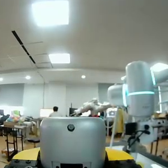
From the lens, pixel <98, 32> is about 2.384 m away.
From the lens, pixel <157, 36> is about 2.262 m away.
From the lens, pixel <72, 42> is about 2.713 m away.
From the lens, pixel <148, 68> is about 0.370 m away.
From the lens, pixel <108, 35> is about 2.493 m away.
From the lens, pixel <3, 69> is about 3.727 m away.
